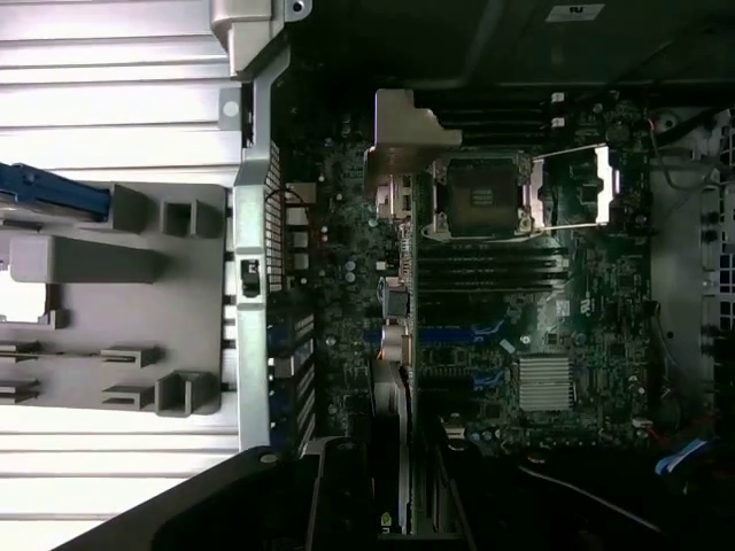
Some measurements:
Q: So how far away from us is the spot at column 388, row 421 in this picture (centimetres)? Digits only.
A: 13.7
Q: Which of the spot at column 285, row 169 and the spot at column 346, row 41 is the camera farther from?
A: spot at column 285, row 169
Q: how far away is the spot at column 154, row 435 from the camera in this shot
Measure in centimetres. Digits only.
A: 41.1
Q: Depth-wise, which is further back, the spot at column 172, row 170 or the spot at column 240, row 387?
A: spot at column 172, row 170
